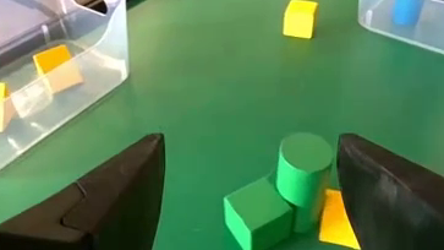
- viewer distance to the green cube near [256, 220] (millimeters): 228
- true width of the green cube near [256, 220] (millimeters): 38
